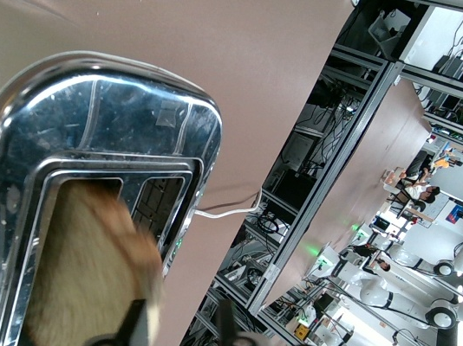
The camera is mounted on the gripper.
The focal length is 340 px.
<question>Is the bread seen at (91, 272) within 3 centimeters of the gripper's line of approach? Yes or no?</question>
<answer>no</answer>
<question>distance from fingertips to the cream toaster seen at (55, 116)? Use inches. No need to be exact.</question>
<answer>roughly 4 inches</answer>
